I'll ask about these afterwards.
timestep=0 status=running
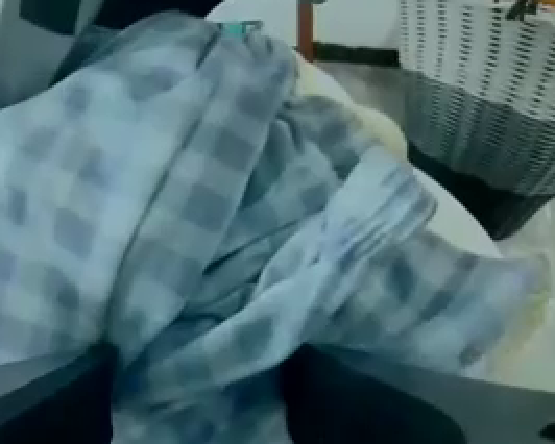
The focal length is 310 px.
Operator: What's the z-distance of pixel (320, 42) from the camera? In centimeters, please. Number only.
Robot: 134.4
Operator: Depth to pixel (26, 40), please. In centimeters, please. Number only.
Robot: 6.7
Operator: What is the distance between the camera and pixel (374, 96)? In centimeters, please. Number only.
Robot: 115.1
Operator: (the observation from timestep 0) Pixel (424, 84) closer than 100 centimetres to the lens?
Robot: yes
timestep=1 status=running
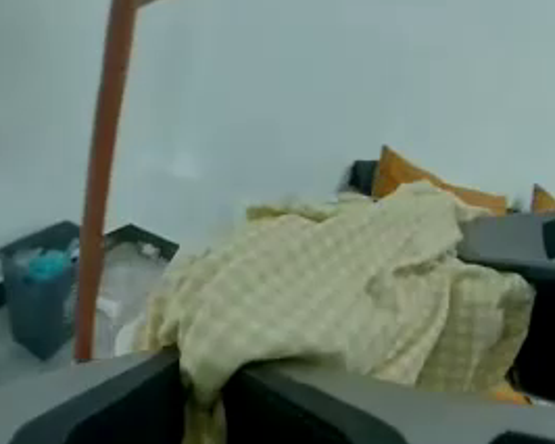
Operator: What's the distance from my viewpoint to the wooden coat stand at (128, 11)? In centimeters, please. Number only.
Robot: 27.4
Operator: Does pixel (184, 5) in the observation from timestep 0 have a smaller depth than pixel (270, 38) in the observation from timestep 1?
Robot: yes
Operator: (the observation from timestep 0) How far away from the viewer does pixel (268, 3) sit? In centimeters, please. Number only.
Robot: 120.6
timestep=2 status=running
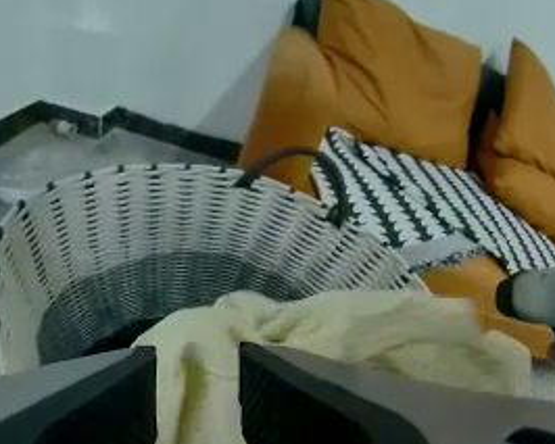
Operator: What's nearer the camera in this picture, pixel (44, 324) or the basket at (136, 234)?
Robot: pixel (44, 324)
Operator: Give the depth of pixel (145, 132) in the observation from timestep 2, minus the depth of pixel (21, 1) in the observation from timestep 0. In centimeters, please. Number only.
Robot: 101.1
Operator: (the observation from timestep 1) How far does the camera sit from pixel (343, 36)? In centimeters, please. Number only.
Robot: 103.1
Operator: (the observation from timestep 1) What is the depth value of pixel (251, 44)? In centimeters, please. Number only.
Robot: 106.9
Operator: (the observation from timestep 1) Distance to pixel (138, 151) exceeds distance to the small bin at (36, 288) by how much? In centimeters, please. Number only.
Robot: 59.4
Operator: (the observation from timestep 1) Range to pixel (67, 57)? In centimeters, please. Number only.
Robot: 63.2
